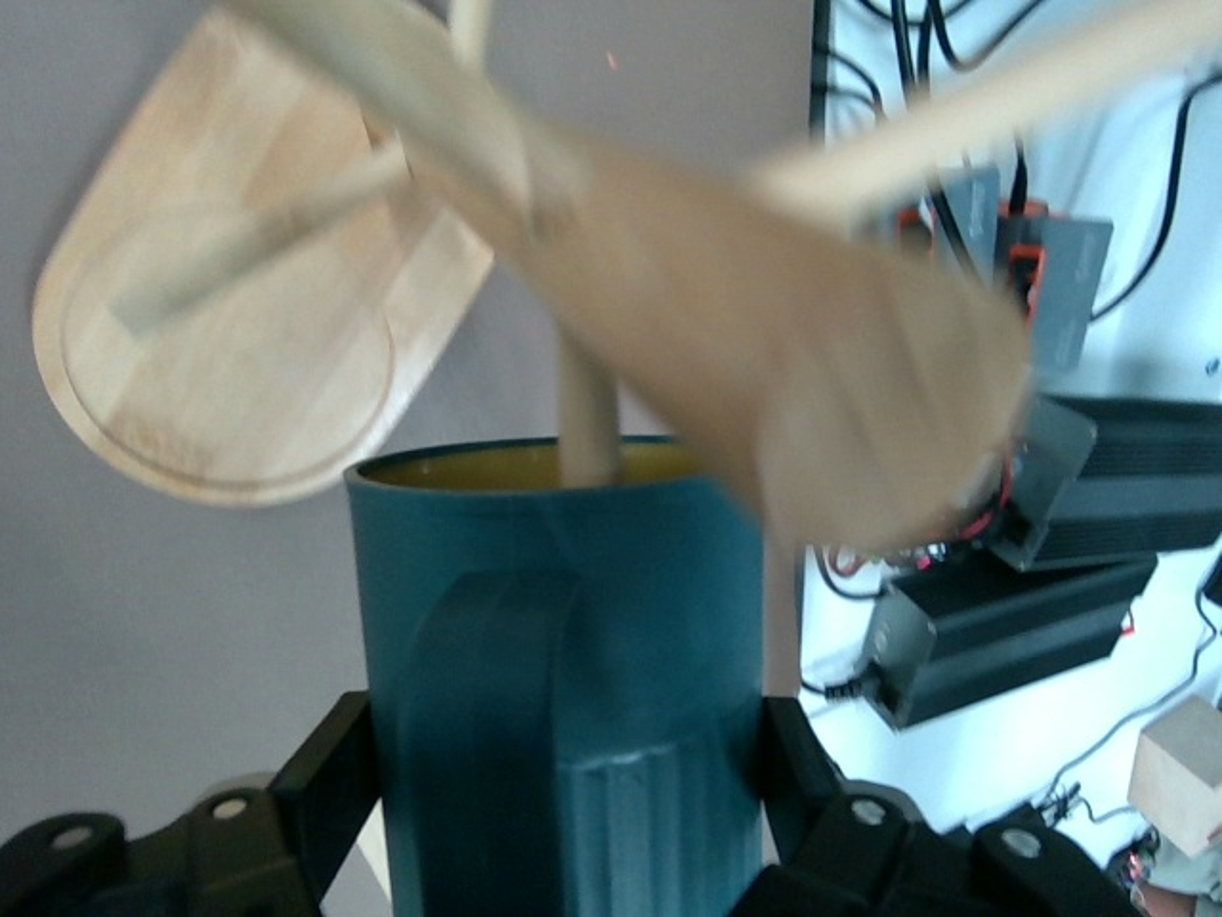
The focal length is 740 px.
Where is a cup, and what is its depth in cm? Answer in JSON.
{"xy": [631, 746], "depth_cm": 11.1}
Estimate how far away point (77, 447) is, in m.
0.300
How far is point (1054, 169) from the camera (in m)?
0.432
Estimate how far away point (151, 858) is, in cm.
10.4
